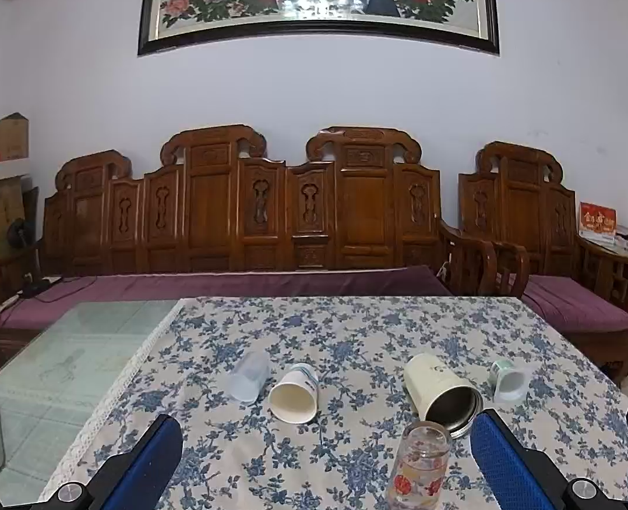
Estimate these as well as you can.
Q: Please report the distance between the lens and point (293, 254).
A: About 1.61 m.
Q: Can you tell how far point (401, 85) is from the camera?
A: About 1.55 m.
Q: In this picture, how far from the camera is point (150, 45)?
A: About 1.51 m.
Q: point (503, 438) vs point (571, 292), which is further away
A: Point (571, 292).
